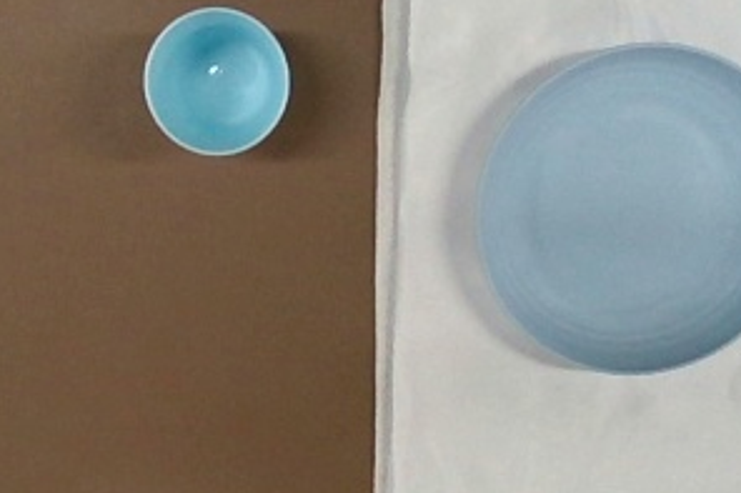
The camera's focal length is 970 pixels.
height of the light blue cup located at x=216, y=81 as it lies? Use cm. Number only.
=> 2.4
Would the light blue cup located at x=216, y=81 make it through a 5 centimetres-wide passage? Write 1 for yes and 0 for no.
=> 0
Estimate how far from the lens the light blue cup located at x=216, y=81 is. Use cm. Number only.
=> 58.5
